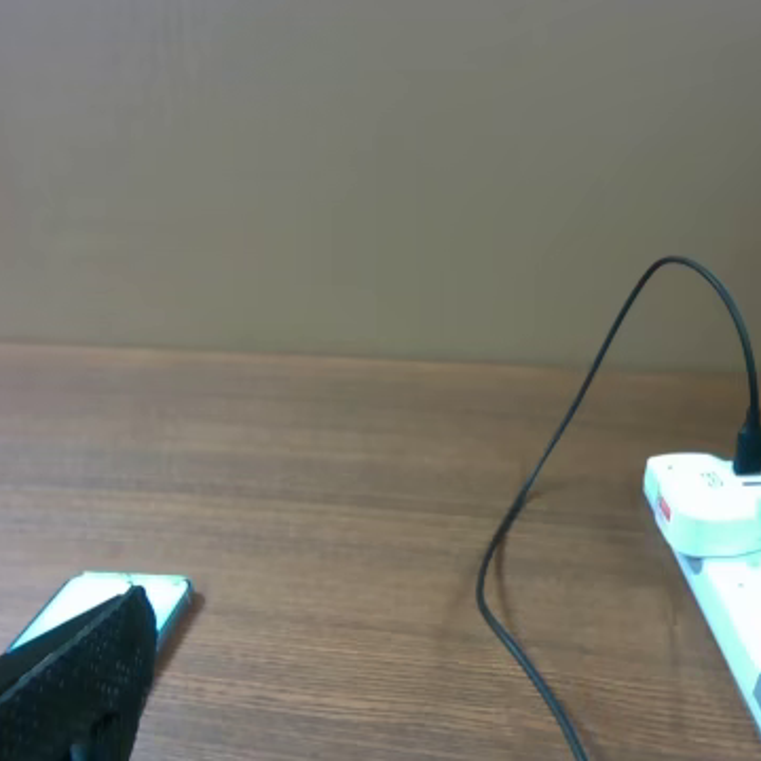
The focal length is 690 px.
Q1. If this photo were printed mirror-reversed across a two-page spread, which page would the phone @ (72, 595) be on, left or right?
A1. Right

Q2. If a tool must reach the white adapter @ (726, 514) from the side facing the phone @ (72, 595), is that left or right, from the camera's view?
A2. Left

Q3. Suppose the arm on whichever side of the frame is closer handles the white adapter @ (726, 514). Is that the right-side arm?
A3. Yes

